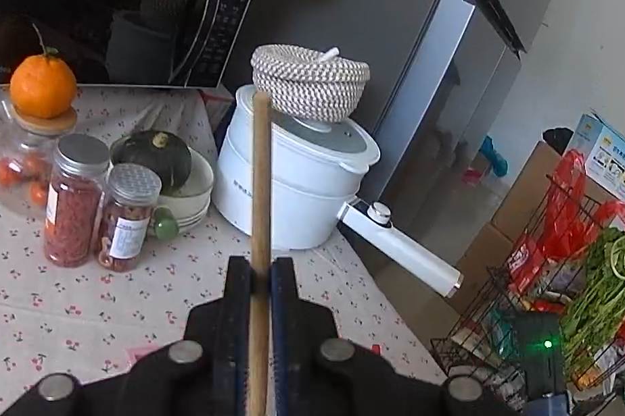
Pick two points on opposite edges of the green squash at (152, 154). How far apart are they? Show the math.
Real span ≈ 10.4 cm
Edge pixels: (123, 137), (188, 176)
Apparent span = √((188 - 123)² + (176 - 137)²) = 76 px
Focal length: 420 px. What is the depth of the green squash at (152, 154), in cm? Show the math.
Depth = focal length · real span / apparent span = 420 · 10.4 / 76 = 57.5 cm
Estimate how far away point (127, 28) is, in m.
0.570
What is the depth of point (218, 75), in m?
0.744
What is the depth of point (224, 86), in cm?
94.9
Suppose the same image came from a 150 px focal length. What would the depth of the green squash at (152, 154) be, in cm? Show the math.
Depth = focal length · real span / apparent span = 150 · 10.4 / 76 = 20.5 cm
